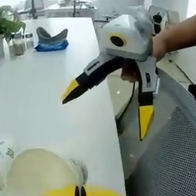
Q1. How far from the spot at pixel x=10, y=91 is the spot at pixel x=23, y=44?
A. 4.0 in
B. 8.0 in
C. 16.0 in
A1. C

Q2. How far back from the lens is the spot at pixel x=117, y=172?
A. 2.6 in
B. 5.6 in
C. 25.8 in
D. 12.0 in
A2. D

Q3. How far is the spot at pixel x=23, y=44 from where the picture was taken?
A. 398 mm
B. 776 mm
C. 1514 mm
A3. B

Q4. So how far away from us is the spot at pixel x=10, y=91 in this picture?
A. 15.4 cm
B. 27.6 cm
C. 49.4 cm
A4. C

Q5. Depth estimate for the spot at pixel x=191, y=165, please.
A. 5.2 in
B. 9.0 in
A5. B

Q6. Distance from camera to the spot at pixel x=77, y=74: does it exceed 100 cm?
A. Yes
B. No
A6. B

